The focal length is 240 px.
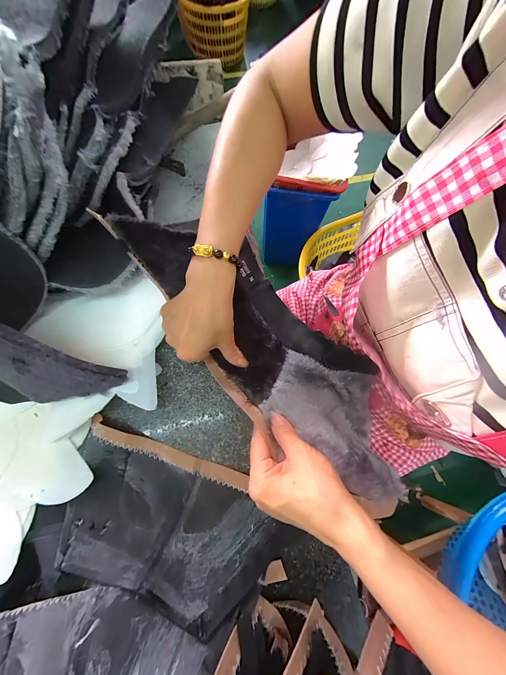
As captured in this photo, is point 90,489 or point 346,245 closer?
point 90,489

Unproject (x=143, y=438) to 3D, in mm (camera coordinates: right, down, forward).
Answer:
(-129, 120, 287)

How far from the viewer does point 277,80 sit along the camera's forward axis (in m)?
0.223

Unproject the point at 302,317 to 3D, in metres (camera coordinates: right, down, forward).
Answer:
(0.091, -0.038, 0.453)

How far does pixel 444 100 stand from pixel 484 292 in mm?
125

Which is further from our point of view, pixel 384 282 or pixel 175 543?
pixel 175 543

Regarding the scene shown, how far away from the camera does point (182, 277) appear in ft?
0.923

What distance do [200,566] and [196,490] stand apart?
0.065m

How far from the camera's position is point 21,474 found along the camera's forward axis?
0.872 ft

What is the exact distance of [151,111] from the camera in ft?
1.214

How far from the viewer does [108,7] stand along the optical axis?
32.3 cm

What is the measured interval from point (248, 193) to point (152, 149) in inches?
9.70

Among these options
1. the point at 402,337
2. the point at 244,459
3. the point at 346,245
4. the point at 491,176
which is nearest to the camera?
the point at 491,176

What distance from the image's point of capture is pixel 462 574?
0.419 metres

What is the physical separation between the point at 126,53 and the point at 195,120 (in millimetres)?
122

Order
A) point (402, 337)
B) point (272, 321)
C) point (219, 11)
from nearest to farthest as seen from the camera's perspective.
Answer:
point (402, 337) < point (272, 321) < point (219, 11)

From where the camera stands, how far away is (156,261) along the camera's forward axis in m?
0.268

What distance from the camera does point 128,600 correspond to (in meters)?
0.206

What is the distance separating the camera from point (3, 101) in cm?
19.6

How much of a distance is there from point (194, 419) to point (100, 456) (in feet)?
0.352

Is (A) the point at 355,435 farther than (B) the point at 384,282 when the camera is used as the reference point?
Yes

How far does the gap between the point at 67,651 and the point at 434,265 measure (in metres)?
0.394

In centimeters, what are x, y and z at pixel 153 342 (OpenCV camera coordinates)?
(-12.6, 0.6, 30.9)
